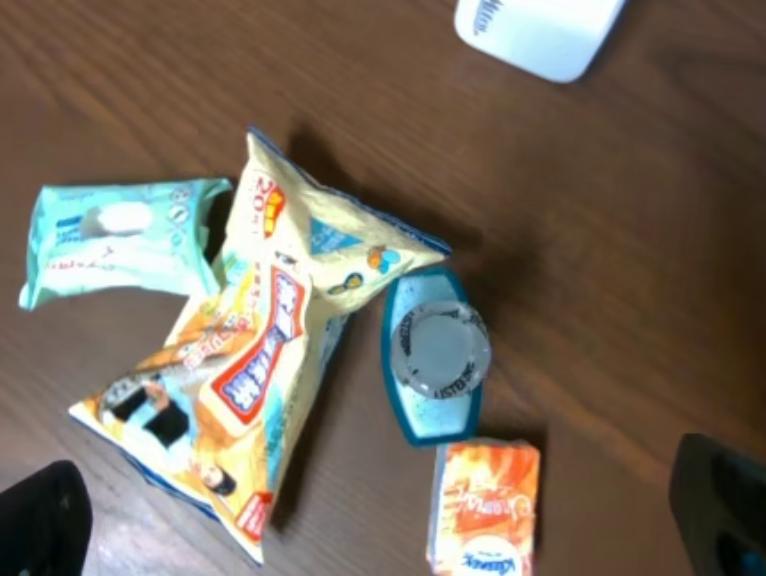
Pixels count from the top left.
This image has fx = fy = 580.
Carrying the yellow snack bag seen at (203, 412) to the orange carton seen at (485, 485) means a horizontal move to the right in the frame.
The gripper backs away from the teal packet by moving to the right.
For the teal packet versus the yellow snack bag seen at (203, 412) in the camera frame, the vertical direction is up.
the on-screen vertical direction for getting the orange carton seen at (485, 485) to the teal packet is up
